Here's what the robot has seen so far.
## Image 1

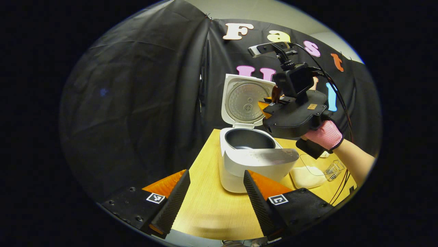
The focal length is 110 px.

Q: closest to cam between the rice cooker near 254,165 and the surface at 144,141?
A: the rice cooker near 254,165
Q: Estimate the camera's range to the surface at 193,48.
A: 59.6 cm
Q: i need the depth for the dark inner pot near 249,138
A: 49.8 cm
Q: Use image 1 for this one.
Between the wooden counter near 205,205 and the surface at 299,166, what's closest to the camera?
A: the wooden counter near 205,205
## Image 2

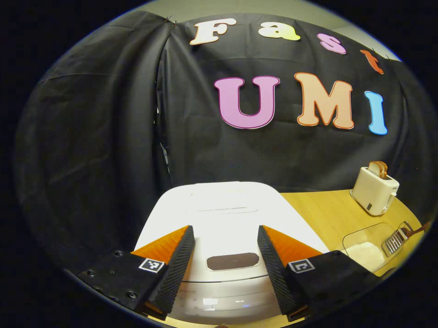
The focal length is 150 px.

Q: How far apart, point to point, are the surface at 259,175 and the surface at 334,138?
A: 43.7 cm
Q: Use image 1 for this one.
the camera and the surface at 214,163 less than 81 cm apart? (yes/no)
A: yes
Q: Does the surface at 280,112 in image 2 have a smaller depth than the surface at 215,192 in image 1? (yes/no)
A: no
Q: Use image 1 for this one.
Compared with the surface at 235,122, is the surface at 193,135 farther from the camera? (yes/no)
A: yes
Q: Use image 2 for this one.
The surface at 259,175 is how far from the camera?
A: 68.7 cm
